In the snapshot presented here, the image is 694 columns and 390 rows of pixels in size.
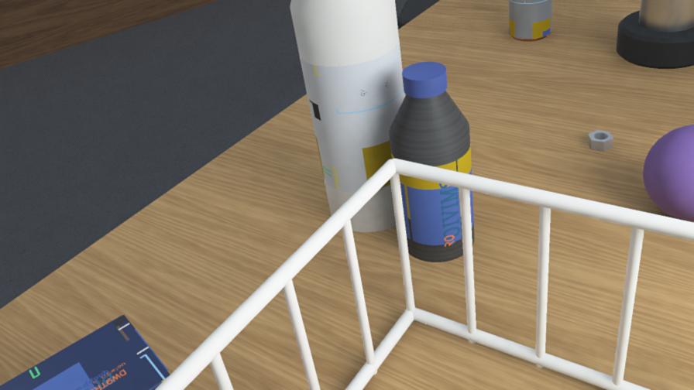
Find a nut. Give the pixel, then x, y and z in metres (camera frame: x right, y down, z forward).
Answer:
[600,140], at (0.230, -0.049, 0.587)

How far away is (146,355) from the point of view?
348mm

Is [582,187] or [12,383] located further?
[582,187]

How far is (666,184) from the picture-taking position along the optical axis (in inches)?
18.40

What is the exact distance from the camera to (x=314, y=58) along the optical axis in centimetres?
46.4

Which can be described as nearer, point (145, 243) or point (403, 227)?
point (403, 227)

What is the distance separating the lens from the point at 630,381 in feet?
1.268

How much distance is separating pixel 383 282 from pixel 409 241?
0.126ft

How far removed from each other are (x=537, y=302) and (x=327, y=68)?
21.6 centimetres

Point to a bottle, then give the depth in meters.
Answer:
(434,144), 0.441 meters

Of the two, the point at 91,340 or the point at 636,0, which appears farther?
the point at 636,0

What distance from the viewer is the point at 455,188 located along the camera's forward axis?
464mm

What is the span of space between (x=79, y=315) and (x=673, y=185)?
1.500ft

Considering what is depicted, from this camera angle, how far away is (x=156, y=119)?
2.304 m

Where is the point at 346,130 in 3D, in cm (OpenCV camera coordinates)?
(0.0, -4.9, 48.9)

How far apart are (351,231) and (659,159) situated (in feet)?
0.850

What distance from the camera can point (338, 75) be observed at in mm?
463

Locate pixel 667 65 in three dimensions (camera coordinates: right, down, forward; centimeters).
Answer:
(34.4, -13.9, 69.7)

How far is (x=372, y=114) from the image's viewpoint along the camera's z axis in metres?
0.482
